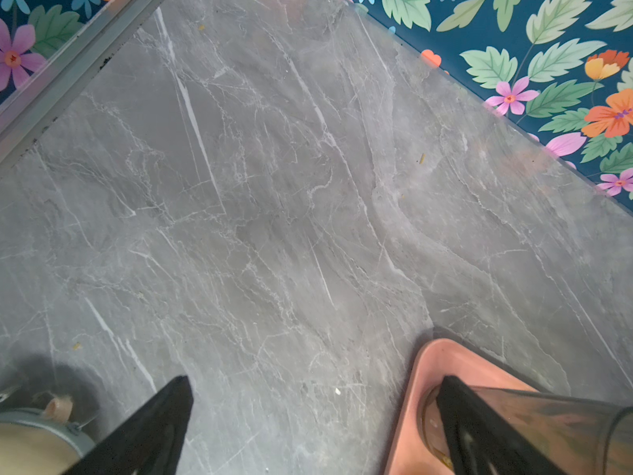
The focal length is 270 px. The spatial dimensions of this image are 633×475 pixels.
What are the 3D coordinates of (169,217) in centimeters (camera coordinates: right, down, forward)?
(-12.3, -1.5, 22.5)

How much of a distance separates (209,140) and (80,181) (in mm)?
103

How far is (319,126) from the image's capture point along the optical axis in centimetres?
29.1

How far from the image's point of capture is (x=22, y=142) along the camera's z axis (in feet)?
0.692

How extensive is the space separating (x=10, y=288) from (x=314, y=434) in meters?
0.239

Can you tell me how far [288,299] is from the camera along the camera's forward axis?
0.774ft

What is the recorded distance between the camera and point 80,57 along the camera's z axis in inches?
9.77

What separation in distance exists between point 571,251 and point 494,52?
278mm

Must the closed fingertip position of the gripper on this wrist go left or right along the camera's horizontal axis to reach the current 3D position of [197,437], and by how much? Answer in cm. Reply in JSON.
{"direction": "left", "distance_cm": 8.8}

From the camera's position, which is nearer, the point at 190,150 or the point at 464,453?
the point at 464,453

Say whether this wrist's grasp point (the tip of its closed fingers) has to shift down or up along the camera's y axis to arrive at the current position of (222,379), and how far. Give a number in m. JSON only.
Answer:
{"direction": "down", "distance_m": 0.052}

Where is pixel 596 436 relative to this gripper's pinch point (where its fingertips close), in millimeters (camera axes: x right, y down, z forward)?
(136, 40, 32)

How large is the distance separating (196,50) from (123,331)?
253mm

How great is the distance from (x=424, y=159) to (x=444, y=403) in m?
0.289

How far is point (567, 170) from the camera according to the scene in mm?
415

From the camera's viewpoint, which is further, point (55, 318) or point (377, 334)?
point (377, 334)

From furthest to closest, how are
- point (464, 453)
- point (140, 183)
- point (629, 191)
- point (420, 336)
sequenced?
1. point (629, 191)
2. point (420, 336)
3. point (140, 183)
4. point (464, 453)

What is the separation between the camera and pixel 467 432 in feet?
0.252

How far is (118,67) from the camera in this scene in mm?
247

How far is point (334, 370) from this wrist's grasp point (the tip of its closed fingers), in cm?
15.0

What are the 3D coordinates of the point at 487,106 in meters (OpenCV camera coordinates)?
(0.259, -0.185, 0.397)

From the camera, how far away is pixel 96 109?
231 millimetres

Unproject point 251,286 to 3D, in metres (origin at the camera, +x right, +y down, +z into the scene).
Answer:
(-0.056, 0.040, 0.230)

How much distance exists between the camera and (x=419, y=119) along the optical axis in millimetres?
341

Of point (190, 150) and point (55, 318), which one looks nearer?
point (55, 318)

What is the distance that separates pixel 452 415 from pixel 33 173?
11.91 inches

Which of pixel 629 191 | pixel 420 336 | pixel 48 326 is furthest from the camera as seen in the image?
pixel 629 191
